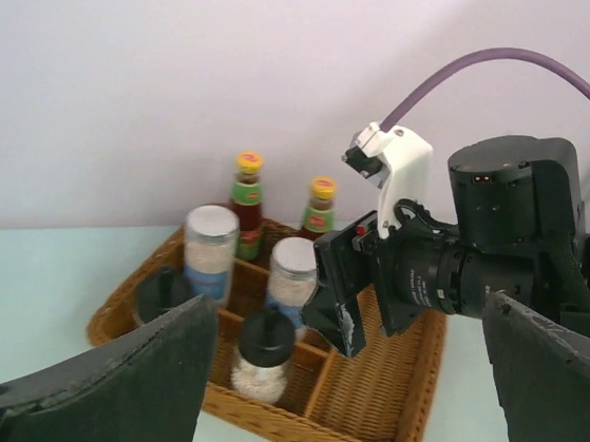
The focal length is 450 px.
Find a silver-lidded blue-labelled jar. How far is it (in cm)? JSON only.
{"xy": [211, 222], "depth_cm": 53.1}
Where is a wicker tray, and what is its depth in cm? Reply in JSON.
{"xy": [347, 417], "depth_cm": 55.0}
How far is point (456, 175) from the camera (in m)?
0.260
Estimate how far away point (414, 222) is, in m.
0.332
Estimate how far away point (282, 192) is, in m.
0.763
